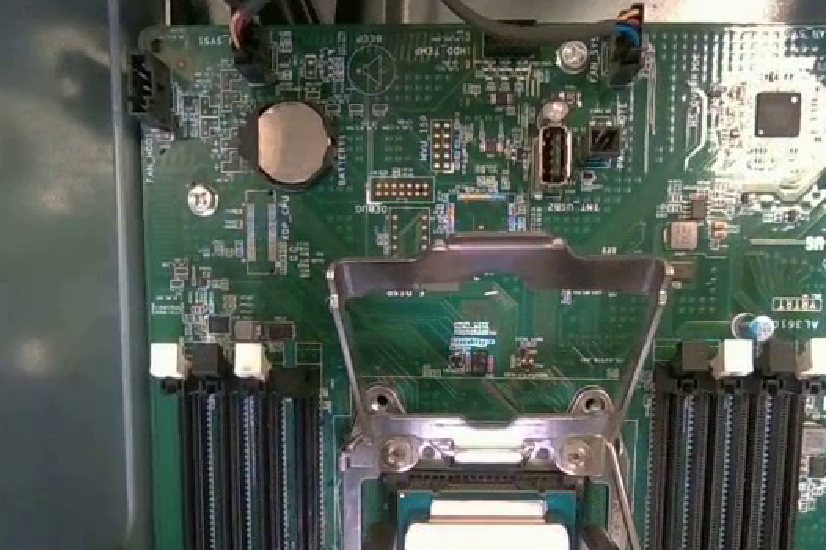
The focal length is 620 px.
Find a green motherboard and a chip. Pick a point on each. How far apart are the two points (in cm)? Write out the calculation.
Green motherboard: pixel (720, 165), depth ~ 15.4 cm
Chip: pixel (778, 107), depth ~ 15.2 cm
Difference across the image ~ 2.0 cm
Depth difference = 15.4 - 15.2 = 0.2 cm
Total distance = sqrt(difference across the image**2 + depth difference**2) = sqrt(2.0**2 + 0.2**2) = 2.0 cm
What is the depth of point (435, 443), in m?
0.158
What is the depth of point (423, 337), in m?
0.161
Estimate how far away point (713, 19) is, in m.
0.162
